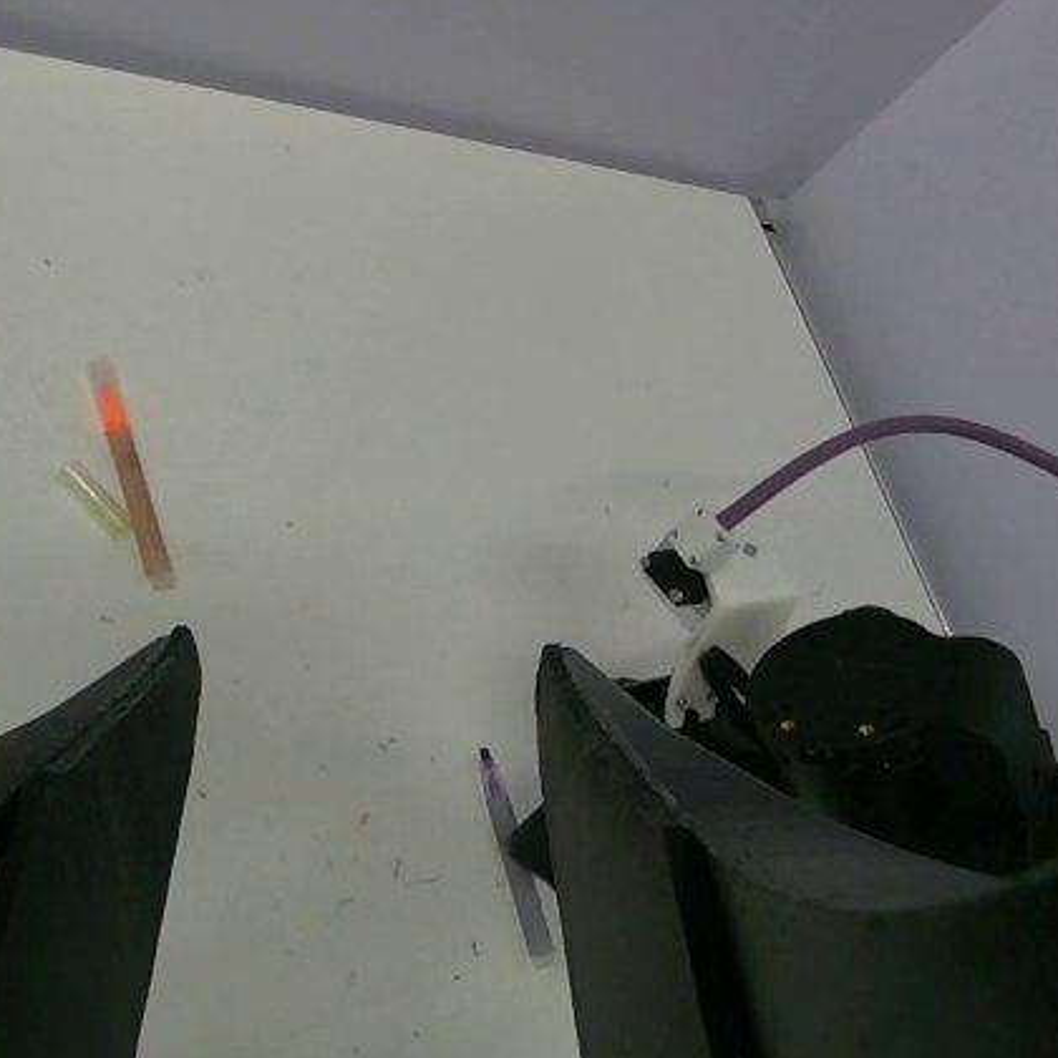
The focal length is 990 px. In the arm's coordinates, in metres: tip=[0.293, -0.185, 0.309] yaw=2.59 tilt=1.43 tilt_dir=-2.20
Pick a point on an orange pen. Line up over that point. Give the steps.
Orange pen: at (104, 386)
Going straight down, the gripper lands at: (29, 929)
Offset right in the image ≈ -0.016 m, after correcting for the viewing angle (in raw pixels, the point is right of the landing spot)
Offset up in the image ≈ 0.252 m
Image right, in the arm's axes = (cos(yaw), sin(yaw)) = (cos(2.59), sin(2.59)) = (-0.852, 0.524)
Image up, in the arm's axes = (-sin(yaw), cos(yaw)) = (-0.524, -0.852)
Move = offset right × image right + offset up × image up = -0.016 × (-0.852, 0.524) + 0.252 × (-0.524, -0.852) = (-0.118, -0.223) m
New position = tip + move = (0.293, -0.185) + (-0.118, -0.223) = (0.175, -0.408) m
Distance to move = √((-0.118)² + (-0.223)²) = 0.252 m
Already lined up (within 0.02 m)? 0.252 ≥ 0.02, so no
